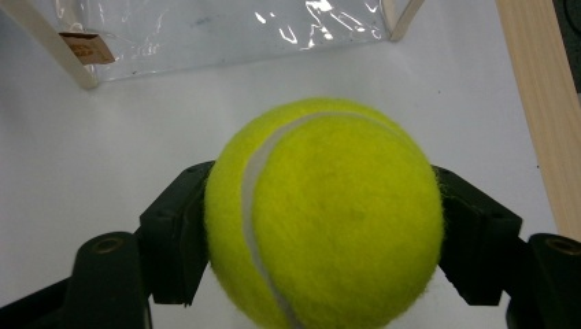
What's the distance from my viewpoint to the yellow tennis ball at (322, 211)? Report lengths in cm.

About 6.3 centimetres.

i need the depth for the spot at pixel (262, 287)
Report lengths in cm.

The depth is 6.4 centimetres.

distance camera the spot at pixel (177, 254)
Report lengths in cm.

It's roughly 6.7 centimetres from the lens.

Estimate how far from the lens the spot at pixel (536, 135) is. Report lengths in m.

Maybe 0.299 metres.

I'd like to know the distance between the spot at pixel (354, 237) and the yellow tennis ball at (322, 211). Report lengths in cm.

~0.8 centimetres

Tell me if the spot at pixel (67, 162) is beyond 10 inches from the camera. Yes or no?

no

